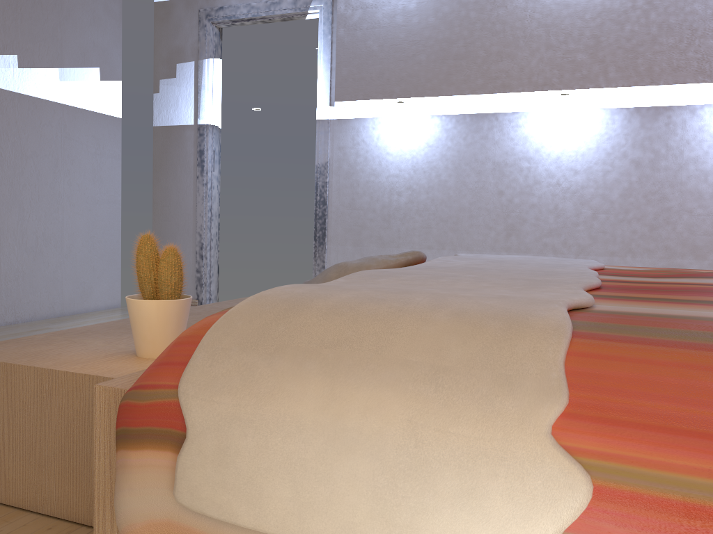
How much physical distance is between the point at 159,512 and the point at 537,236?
3.13 metres

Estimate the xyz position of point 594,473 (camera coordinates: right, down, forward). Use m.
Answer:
(0.24, 0.21, 0.63)

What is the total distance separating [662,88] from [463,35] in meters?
1.10

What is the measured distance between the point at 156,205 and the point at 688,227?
139 inches

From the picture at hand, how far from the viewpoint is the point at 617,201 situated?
11.3 feet

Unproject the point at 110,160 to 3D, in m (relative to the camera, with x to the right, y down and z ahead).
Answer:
(-1.66, -0.72, 4.16)

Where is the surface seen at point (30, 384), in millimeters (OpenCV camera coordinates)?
(-661, 240, 1254)

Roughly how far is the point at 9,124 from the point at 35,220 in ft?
1.83

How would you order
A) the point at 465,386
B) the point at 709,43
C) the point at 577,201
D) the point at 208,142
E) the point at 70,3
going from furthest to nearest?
the point at 208,142, the point at 70,3, the point at 577,201, the point at 709,43, the point at 465,386

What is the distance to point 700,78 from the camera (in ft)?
10.1

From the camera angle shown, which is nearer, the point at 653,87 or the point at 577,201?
the point at 653,87

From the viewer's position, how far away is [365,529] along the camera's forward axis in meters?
0.70

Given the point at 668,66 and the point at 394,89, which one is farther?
the point at 394,89

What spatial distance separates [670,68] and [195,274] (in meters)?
3.26

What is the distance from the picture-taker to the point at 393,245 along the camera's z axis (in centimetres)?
394

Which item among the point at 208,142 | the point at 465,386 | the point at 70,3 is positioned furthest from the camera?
the point at 208,142

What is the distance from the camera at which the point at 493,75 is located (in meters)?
3.45

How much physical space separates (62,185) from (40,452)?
293 cm

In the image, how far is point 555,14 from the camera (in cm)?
331

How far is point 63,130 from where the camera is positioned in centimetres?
379

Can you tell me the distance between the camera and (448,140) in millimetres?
3778

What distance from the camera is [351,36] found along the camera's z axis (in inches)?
147

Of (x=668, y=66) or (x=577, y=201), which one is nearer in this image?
(x=668, y=66)
